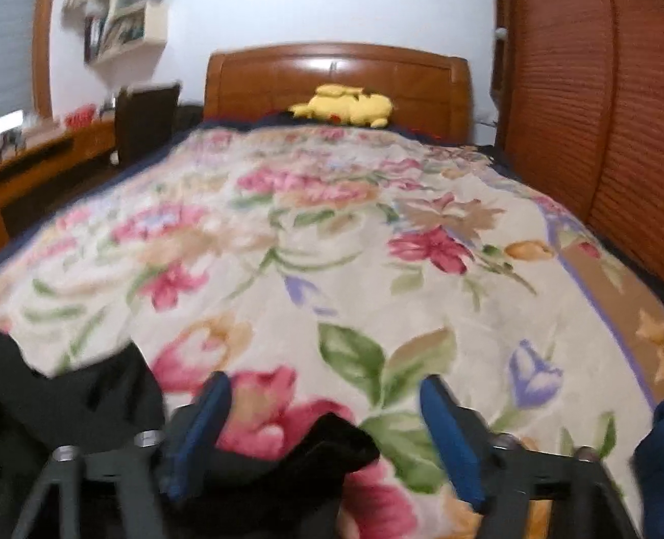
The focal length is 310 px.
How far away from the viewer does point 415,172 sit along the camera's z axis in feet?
2.963

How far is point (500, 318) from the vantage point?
0.336 m

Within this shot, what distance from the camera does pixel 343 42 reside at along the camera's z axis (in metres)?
1.393

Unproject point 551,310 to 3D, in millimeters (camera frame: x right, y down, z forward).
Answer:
(291, 48, 339)

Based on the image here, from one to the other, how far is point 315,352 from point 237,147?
111.4cm

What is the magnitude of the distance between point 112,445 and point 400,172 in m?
0.928

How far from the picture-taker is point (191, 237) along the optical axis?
504mm

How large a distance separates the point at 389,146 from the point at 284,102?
2.296 feet

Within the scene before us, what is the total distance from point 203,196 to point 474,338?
64.3 cm

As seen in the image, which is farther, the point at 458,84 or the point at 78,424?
the point at 458,84

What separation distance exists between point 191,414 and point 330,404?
185 mm

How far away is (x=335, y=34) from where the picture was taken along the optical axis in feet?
4.569

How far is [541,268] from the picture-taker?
0.410 meters

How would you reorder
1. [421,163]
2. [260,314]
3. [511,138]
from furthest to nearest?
[511,138] → [421,163] → [260,314]

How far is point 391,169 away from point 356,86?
83.9 centimetres

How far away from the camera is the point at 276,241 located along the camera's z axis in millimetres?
490

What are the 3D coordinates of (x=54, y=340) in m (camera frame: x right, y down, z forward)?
(-0.352, 0.082, 0.275)

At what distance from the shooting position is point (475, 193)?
2.315 feet

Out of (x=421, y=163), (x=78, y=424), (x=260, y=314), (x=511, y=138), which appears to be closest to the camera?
(x=78, y=424)

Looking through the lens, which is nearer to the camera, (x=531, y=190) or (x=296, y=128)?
(x=531, y=190)

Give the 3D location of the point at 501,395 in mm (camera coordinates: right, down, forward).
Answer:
(158, 113, 244)

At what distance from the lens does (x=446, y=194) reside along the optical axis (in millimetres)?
720

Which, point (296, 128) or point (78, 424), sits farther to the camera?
point (296, 128)
